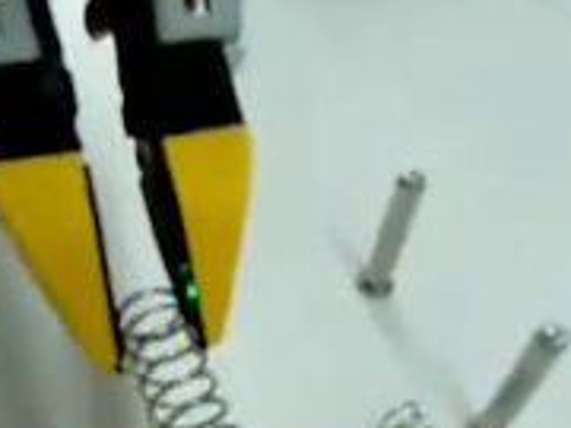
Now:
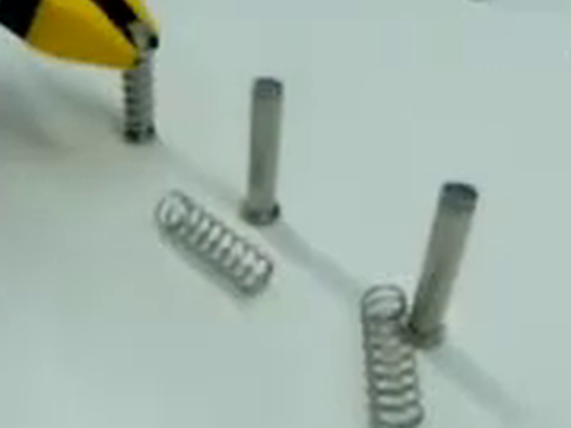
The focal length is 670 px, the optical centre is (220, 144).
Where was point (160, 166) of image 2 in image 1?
[389, 335]
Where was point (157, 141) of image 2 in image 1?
[391, 296]
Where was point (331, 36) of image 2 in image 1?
out of view
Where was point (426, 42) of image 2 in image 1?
out of view
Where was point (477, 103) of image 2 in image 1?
out of view
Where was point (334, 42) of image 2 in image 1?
out of view
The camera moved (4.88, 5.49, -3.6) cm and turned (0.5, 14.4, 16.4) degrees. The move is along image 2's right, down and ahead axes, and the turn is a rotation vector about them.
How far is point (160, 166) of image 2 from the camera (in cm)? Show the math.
In image 1: (389, 335)
Lens distortion: too large to triangulate
Depth ≈ 29.8 cm
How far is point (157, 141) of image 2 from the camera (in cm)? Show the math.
In image 1: (391, 296)
Lens distortion: too large to triangulate
Depth ≈ 31.8 cm
